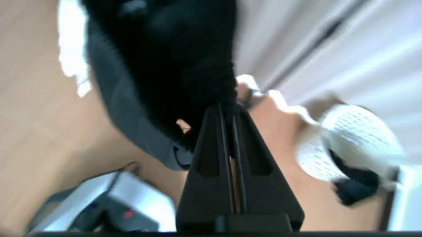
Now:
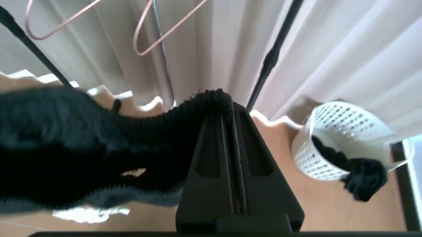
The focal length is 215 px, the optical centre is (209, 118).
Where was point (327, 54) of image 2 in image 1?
[380, 51]
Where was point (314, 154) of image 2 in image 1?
[318, 151]
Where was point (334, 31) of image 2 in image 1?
[402, 27]
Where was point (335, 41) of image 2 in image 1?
[397, 39]
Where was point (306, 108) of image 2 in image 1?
[326, 103]
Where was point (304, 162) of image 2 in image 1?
[306, 157]
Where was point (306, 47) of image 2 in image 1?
[361, 38]
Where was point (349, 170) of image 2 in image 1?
[347, 175]
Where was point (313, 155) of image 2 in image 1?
[317, 152]
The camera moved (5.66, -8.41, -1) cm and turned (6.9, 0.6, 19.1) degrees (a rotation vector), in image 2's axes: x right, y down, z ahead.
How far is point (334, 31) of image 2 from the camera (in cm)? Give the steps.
Match in image 1: (402, 27)
Lens distortion: small
Corrected for the turn = (402, 27) rotated by (-6.9, -0.6, -19.1) degrees = (354, 3)
Parallax in y = 3 − 31 = -28 px
Pixels from centre = 3 − 118 = -115 px
Depth = (focal length × move down − pixels from centre × move ahead) / parallax = (215 × (-8.41) − (-115) × (-1)) / (-28) = (-1808.15 − 115) / (-28) = -1923.15 / (-28) = 68.7 cm
